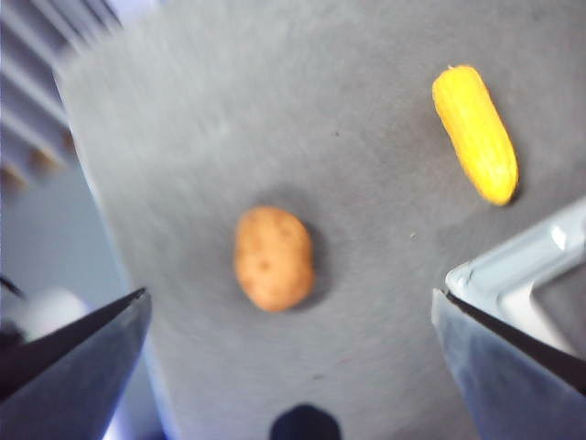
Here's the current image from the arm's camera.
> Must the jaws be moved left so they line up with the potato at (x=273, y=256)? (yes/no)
Yes.
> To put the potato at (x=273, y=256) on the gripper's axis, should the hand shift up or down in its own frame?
Down.
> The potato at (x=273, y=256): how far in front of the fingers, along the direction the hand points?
Approximately 16.7 cm.
